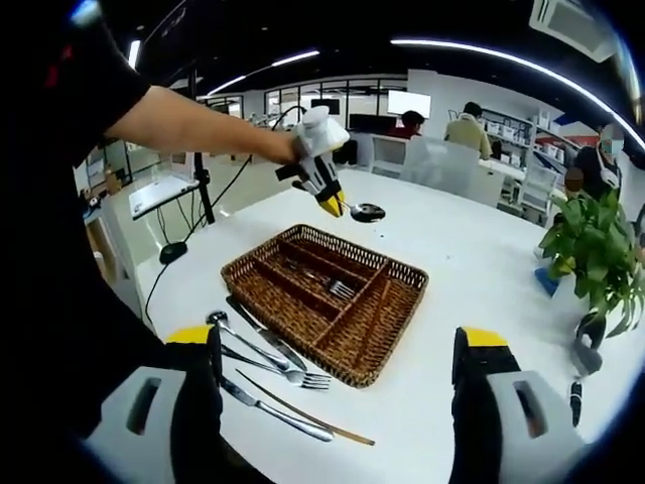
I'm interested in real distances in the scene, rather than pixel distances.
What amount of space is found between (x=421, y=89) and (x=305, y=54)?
301.5 cm

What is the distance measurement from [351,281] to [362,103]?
6368 mm

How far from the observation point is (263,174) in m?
4.21

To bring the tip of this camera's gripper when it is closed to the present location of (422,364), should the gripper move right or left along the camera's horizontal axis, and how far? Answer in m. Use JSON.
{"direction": "right", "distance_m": 0.130}

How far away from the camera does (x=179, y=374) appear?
0.05 metres

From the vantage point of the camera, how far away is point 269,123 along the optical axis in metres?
5.21

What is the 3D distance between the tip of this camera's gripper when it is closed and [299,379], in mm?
217

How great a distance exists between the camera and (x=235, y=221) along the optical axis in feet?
2.21

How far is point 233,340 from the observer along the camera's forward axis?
30.7cm

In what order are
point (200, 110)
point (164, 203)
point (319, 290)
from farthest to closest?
point (164, 203) → point (319, 290) → point (200, 110)

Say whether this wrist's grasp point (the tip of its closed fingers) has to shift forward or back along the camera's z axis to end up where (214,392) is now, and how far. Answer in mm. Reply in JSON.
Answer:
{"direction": "back", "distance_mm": 74}

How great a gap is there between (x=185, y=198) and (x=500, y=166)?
17.518 feet

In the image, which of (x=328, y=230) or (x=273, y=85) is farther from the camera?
(x=273, y=85)

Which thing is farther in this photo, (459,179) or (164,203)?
(459,179)

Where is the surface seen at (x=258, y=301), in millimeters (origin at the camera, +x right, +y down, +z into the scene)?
(-149, 132, 382)

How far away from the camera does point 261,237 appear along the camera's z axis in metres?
0.59

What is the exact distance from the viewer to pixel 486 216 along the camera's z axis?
2.460 ft

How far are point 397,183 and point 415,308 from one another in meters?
0.85

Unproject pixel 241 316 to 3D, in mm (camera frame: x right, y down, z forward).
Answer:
(-177, 155, 353)

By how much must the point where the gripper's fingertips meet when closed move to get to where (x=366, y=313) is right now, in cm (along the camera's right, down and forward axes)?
(4.6, 8.8, 24.0)

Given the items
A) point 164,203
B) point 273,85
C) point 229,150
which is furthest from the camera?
point 273,85

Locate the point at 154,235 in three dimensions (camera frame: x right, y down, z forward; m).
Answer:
(-2.514, 0.015, 2.173)

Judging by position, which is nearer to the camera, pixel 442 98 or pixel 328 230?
pixel 328 230

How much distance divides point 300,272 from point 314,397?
27.2cm

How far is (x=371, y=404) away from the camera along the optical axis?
0.735 ft

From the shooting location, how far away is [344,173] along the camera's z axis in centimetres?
116.0

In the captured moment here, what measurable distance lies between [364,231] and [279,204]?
359 millimetres
